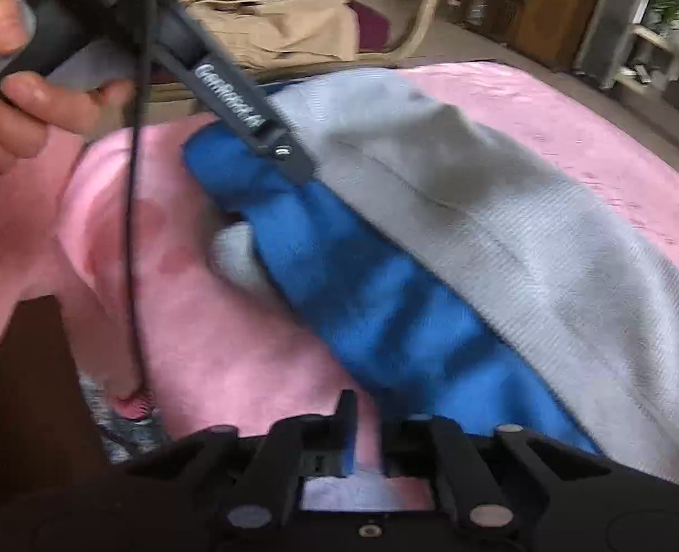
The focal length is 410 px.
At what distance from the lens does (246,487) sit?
2.49 inches

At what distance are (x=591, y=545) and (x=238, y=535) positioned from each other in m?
0.052

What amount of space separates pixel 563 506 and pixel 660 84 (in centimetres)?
243.8

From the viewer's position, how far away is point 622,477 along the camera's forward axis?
0.180 ft

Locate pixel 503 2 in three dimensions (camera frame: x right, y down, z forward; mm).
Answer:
(888, -1594, 1848)

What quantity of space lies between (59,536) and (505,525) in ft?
0.225

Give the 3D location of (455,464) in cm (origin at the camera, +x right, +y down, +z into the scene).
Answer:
(2.2, 3.6, 7.0)

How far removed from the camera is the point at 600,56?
1659 millimetres

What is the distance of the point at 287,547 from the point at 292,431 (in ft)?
0.131

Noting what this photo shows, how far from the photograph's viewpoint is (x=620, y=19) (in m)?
1.452

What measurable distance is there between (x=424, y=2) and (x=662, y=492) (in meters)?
0.642

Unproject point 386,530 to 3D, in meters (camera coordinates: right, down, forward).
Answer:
(0.006, 0.038, 0.053)

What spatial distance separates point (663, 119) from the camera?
1.557 meters

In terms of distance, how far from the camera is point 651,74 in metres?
1.529

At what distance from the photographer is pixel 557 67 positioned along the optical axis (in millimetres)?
1843

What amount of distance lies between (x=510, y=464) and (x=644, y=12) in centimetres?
249.2

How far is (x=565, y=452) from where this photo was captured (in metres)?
0.071

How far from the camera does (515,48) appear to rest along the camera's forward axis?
76.20 inches
